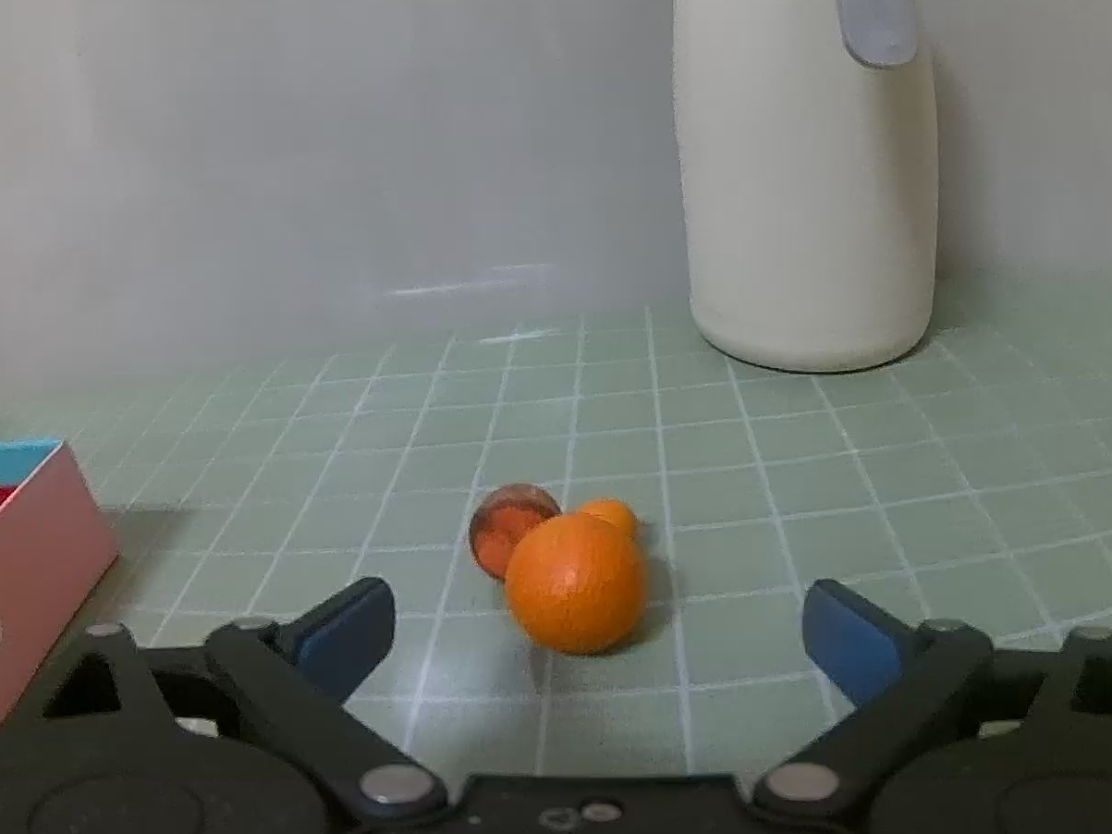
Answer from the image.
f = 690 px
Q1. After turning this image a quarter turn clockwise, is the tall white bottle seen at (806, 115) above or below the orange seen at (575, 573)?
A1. Below

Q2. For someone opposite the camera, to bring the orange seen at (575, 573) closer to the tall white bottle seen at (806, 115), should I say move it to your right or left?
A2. Left

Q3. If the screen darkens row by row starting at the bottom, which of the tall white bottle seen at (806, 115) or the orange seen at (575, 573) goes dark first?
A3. The orange

